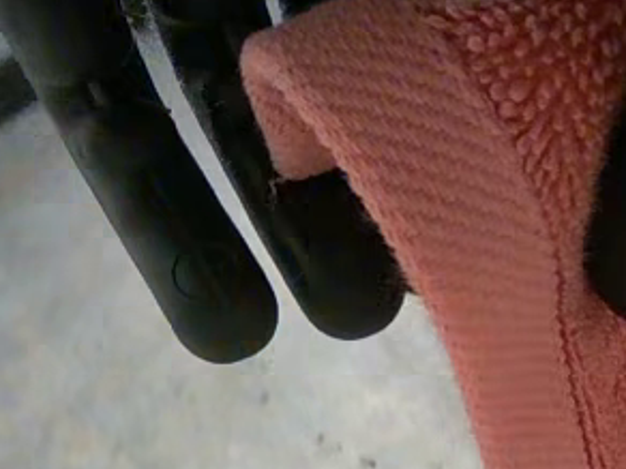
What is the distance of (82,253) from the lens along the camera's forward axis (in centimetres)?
104.2

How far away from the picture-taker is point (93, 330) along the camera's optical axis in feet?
3.04

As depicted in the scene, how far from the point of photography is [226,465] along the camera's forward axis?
28.42 inches

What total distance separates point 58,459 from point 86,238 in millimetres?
324

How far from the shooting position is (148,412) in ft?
2.64

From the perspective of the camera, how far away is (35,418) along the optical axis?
0.87 metres

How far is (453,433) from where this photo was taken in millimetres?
649

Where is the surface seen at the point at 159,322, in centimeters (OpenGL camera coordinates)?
(-15.5, -9.2, -89.4)

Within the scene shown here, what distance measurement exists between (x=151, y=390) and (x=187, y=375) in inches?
1.52

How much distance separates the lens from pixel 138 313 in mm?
918

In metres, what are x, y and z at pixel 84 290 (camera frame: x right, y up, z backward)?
(-0.251, -0.065, -0.987)

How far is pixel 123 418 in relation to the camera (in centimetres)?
81.5

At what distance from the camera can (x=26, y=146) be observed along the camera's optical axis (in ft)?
4.22

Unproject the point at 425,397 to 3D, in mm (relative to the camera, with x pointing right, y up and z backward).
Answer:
(93, -135, -687)
